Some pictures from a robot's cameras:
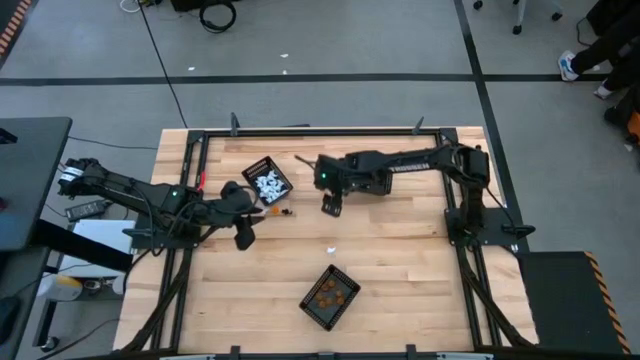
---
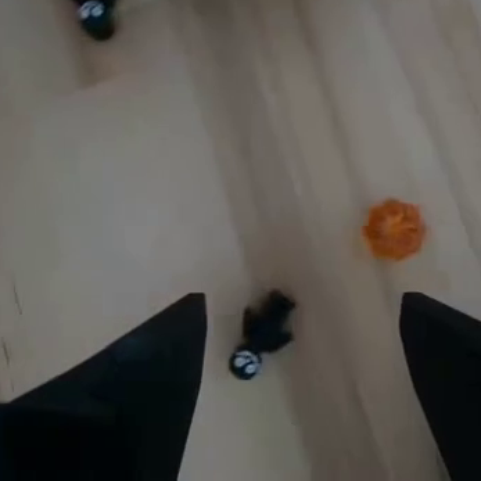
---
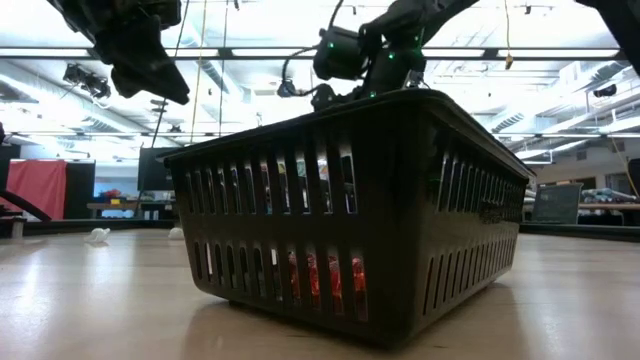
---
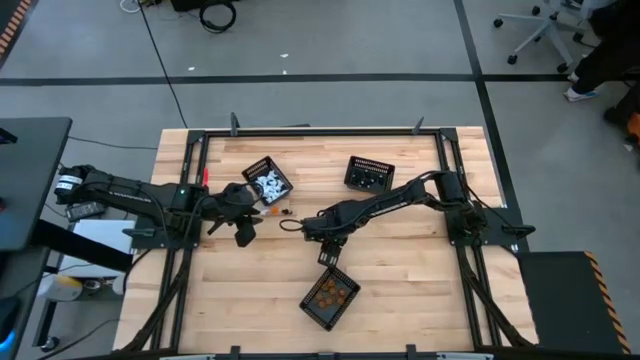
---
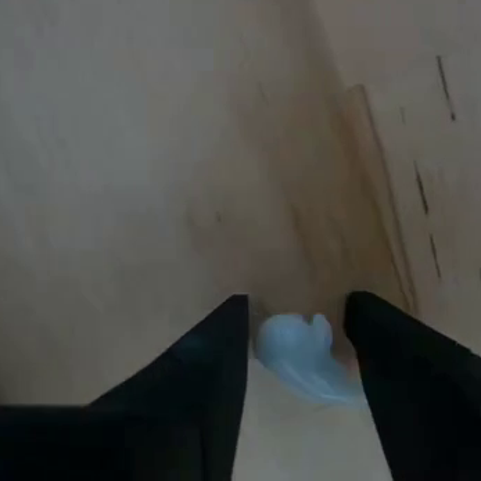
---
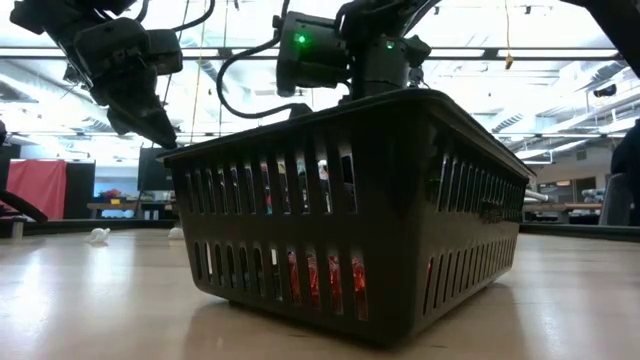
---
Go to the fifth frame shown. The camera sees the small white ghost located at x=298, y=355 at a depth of 0.093m.
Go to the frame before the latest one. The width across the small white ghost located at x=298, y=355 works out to 0.014m.
